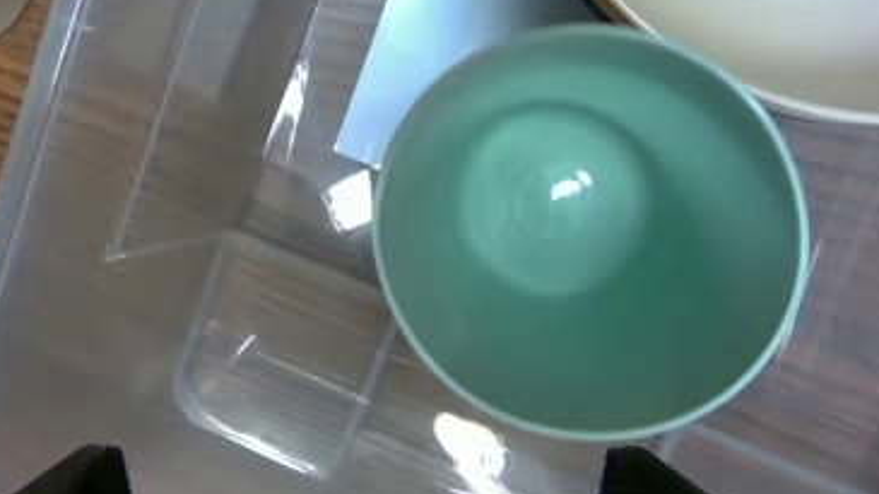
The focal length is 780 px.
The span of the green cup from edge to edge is 8.3 cm.
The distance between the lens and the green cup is 19.0 cm.
